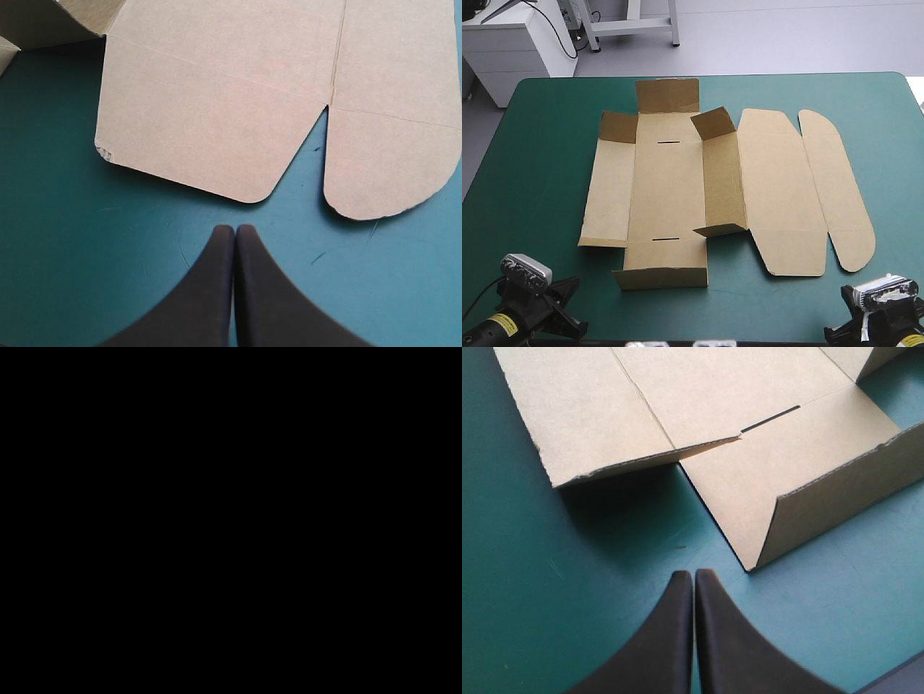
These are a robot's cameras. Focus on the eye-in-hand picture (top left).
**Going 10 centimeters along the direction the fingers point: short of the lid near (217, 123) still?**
Yes.

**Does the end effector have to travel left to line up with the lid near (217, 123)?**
Yes.

